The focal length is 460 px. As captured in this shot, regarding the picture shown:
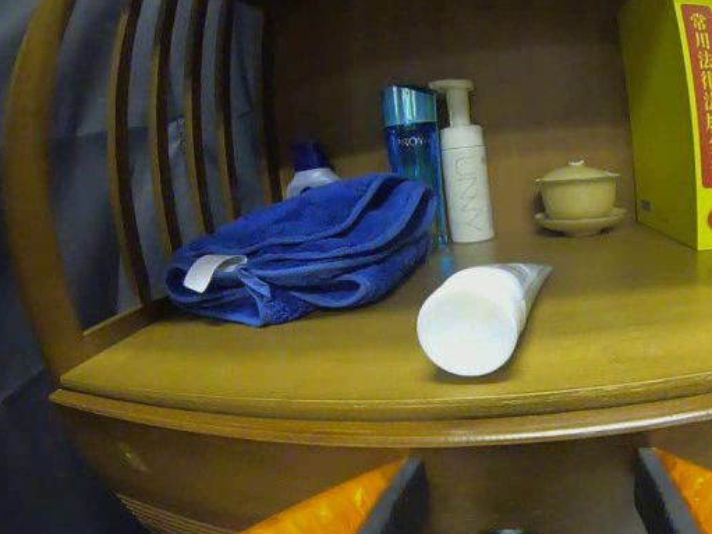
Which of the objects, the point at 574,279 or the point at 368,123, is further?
the point at 368,123

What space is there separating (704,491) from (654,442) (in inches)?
1.50

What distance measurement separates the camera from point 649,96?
0.35 meters

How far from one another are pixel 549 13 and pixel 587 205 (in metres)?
0.29

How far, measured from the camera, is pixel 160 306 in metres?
0.40

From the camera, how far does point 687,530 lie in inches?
2.73

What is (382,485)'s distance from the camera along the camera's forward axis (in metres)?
0.14

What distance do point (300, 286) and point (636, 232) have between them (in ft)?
1.09

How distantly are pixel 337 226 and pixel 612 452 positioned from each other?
24.7 cm

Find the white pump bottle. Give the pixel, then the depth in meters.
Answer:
[464, 168], 0.473 meters

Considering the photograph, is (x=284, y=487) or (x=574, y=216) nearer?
(x=284, y=487)

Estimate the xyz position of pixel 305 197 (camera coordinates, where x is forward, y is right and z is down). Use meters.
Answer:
(0.368, -0.043, -0.063)

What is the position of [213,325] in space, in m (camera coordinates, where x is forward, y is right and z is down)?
(0.336, -0.112, 0.048)

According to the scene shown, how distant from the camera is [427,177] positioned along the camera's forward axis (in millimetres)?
474

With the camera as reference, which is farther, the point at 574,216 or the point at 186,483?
the point at 574,216

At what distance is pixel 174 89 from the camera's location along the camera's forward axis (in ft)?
1.38

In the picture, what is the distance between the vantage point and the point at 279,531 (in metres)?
0.10

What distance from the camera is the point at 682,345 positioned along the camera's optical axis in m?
0.15

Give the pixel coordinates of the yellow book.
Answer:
(684, 112)
